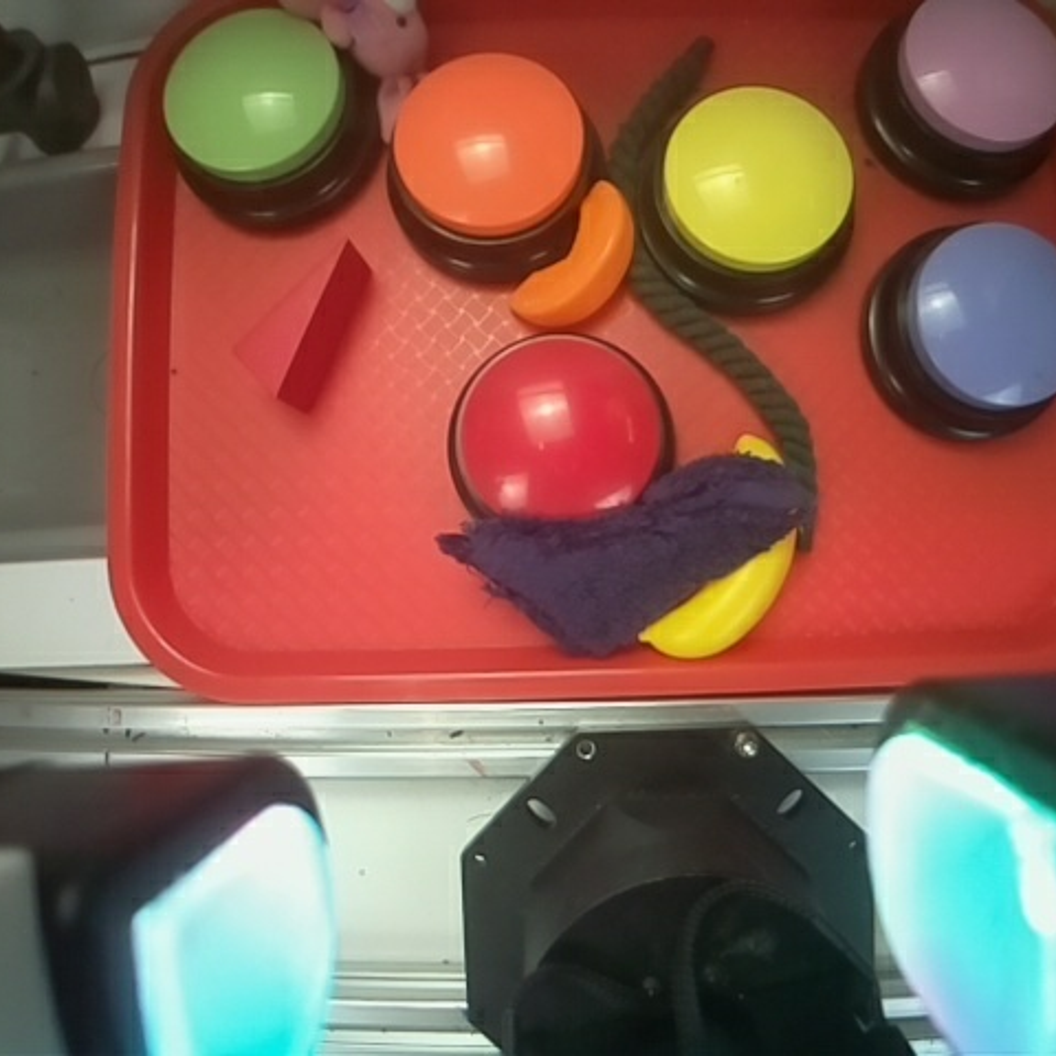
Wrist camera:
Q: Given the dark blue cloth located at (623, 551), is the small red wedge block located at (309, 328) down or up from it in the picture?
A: up
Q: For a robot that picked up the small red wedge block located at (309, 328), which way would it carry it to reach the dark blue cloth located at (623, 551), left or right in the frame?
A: right
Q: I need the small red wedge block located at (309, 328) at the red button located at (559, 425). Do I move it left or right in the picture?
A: right
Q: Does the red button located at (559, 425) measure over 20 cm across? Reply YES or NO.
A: NO
